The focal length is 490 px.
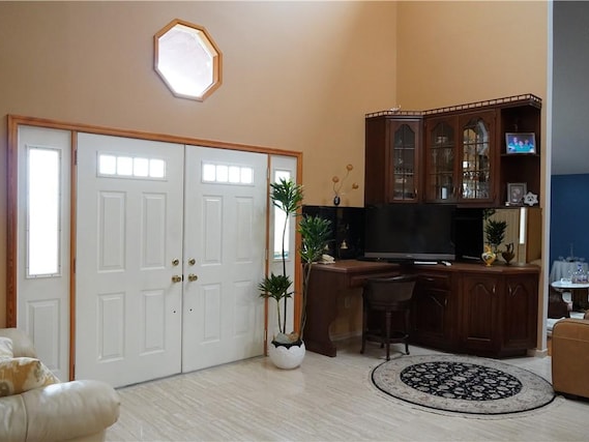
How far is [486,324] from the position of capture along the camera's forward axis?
193 inches

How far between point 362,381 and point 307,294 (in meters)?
1.20

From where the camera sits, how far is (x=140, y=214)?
4084 millimetres

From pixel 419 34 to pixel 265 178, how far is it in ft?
9.77

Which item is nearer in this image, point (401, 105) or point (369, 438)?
point (369, 438)

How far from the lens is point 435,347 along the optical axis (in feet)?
17.3

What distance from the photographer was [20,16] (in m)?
3.48

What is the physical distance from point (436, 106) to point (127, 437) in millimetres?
4918

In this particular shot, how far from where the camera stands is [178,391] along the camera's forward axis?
12.9 ft

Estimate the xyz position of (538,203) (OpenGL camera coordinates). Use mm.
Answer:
(2550, 184, -5061)

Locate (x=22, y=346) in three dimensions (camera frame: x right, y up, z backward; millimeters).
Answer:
(-1699, -782, -3078)

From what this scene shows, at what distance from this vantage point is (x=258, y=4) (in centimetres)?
487

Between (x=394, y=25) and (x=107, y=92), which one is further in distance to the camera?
(x=394, y=25)

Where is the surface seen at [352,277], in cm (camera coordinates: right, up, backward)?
(58, -57, -489)

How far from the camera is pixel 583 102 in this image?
7906mm

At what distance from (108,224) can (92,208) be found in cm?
17

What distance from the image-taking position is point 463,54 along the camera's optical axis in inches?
228

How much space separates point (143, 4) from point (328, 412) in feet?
11.7

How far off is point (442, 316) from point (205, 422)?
2.88m

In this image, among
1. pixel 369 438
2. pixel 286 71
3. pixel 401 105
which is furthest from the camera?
pixel 401 105

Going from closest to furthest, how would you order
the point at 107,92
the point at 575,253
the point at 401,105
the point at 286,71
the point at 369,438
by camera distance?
the point at 369,438
the point at 107,92
the point at 286,71
the point at 401,105
the point at 575,253

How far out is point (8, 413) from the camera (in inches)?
73.5

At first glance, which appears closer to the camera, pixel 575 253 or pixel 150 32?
pixel 150 32
